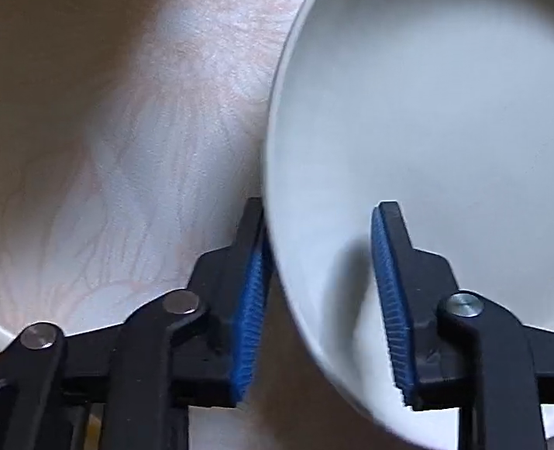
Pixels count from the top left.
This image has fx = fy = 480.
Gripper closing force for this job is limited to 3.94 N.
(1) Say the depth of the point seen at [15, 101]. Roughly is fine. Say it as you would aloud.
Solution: Twelve centimetres.
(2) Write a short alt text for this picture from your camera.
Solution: A robot gripper's open black and blue fingers straddle the edge of a round, pale dish on a patterned surface.
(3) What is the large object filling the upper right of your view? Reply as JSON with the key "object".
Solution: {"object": "round pale plate or shallow dish"}
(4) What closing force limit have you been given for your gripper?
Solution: My gripper's closing force is limited to 3.94 N.
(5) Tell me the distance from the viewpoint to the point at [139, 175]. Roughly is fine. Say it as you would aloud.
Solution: Thirteen centimetres.
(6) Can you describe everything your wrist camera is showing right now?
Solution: My two black gripper fingers with blue ribbed pads reach in from the bottom, one on each side of the rim of a large, round, pale plate or shallow dish. It rests on a light surface with a faint, pinkish line pattern, and parts of the scene are in shadow. A bit of another pale rim shows at the left edge.
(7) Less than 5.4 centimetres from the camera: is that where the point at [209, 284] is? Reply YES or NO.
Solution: NO.
